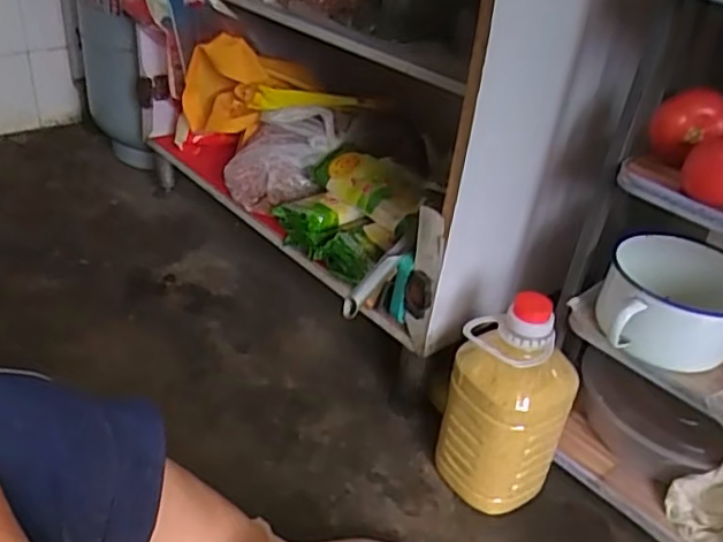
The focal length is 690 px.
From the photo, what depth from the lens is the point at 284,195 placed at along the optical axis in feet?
3.428

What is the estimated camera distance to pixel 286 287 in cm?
112.0

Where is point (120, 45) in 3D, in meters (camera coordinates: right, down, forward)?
(-0.452, -0.423, 1.261)

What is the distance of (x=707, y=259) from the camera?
0.745 m

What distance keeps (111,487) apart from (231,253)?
861 millimetres

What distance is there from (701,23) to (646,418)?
41.3 cm

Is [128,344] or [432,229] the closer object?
[432,229]

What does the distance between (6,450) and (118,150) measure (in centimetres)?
120.2

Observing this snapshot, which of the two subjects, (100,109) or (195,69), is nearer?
(195,69)

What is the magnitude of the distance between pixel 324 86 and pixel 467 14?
1.297 ft

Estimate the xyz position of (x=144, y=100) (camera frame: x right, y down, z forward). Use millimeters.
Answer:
(-397, -312, 1236)

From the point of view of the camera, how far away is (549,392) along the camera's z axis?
71.9 cm

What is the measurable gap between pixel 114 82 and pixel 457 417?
3.230ft

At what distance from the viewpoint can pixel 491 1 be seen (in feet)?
2.006

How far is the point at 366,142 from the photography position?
3.812 ft

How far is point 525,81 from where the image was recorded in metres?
0.746

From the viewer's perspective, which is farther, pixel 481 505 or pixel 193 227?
pixel 193 227

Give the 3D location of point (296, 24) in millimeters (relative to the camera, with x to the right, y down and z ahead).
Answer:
(-94, -355, 986)

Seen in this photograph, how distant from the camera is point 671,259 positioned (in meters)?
0.751

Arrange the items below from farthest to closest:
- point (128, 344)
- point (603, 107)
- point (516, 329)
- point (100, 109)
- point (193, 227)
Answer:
point (100, 109)
point (193, 227)
point (128, 344)
point (603, 107)
point (516, 329)

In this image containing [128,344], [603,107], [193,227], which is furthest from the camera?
[193,227]

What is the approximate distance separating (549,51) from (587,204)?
0.666ft

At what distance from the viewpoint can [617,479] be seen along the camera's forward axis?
2.645 ft
